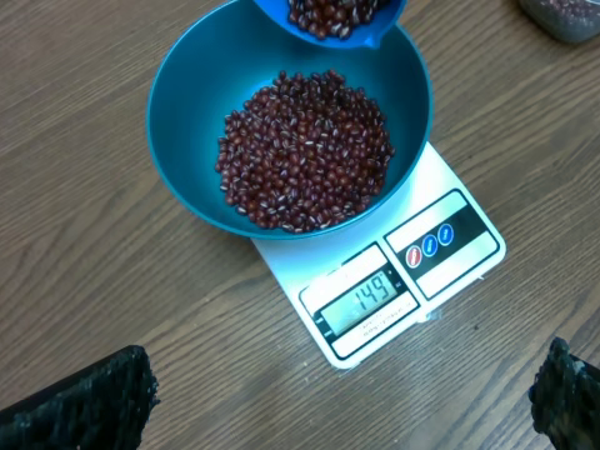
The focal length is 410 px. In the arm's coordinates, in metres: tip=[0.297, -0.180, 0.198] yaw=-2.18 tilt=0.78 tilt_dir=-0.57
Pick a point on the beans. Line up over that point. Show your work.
Beans: pixel (305, 156)
Going straight down, the gripper lands at: (358, 364)
Offset right in the picture ≈ -0.035 m
Offset up in the picture ≈ 0.130 m
Picture right, in the arm's axes = (cos(yaw), sin(yaw)) = (cos(-2.18), sin(-2.18)) = (-0.572, -0.820)
Picture up, in the arm's axes = (-sin(yaw), cos(yaw)) = (0.820, -0.572)
Move = offset right * picture right + offset up * picture up = -0.035 * (-0.572, -0.820) + 0.130 * (0.820, -0.572) = (0.127, -0.046) m
Target = tip + move = (0.297, -0.180) + (0.127, -0.046) = (0.424, -0.226) m
Distance to move = sqrt(0.127^2 + (-0.046)^2) = 0.135 m
Lined up already (within 0.02 m)? 0.135 >= 0.02, so no
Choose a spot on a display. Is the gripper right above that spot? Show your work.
Display: pixel (366, 296)
Going straight down, the gripper lands at: (358, 364)
Offset right in the picture ≈ 0.006 m
Offset up in the picture ≈ 0.046 m
Picture right, in the arm's axes = (cos(yaw), sin(yaw)) = (cos(-2.18), sin(-2.18)) = (-0.572, -0.820)
Picture up, in the arm's axes = (-sin(yaw), cos(yaw)) = (0.820, -0.572)
Move = offset right * picture right + offset up * picture up = 0.006 * (-0.572, -0.820) + 0.046 * (0.820, -0.572) = (0.034, -0.031) m
Target = tip + move = (0.297, -0.180) + (0.034, -0.031) = (0.331, -0.211) m
Distance to move = sqrt(0.034^2 + (-0.031)^2) = 0.046 m
Lined up (within 0.02 m)? 0.046 >= 0.02, so no
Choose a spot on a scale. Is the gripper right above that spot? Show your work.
Scale: pixel (465, 215)
Going straight down, the gripper lands at: (358, 364)
Offset right in the picture ≈ 0.078 m
Offset up in the picture ≈ 0.105 m
Picture right, in the arm's axes = (cos(yaw), sin(yaw)) = (cos(-2.18), sin(-2.18)) = (-0.572, -0.820)
Picture up, in the arm's axes = (-sin(yaw), cos(yaw)) = (0.820, -0.572)
Move = offset right * picture right + offset up * picture up = 0.078 * (-0.572, -0.820) + 0.105 * (0.820, -0.572) = (0.041, -0.124) m
Target = tip + move = (0.297, -0.180) + (0.041, -0.124) = (0.338, -0.304) m
Distance to move = sqrt(0.041^2 + (-0.124)^2) = 0.131 m
Lined up (within 0.02 m)? 0.131 >= 0.02, so no
